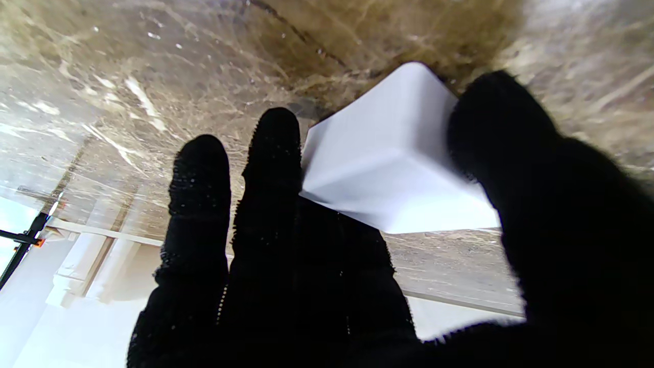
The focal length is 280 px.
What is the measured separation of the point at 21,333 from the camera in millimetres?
625

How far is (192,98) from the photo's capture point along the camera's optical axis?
4.73 inches

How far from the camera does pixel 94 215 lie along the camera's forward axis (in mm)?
477

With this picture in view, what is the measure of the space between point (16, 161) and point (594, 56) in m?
0.412

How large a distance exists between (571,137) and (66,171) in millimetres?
363

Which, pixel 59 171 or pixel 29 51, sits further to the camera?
pixel 59 171

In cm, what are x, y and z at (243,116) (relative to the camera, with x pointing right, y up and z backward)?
(-3.3, 2.9, -12.4)

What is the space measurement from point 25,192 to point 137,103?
443 millimetres

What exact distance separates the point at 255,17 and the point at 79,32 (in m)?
0.071

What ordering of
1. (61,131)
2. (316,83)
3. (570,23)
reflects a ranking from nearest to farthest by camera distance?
1. (570,23)
2. (316,83)
3. (61,131)

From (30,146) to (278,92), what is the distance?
240 mm

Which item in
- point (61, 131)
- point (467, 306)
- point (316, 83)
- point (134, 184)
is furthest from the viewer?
point (467, 306)

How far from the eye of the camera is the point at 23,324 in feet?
2.086

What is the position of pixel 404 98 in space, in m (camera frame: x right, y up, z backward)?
(0.024, 0.023, -0.076)

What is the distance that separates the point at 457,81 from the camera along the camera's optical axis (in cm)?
8.5

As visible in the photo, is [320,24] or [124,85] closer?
[320,24]

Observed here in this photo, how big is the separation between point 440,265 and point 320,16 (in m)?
0.286

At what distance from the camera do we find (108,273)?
2.178 feet

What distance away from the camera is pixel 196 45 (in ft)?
0.305

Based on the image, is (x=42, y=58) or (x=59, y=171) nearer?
(x=42, y=58)

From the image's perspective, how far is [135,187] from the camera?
0.258 metres

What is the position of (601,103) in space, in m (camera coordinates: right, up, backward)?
(0.084, 0.023, -0.081)

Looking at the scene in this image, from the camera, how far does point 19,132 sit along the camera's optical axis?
0.642ft
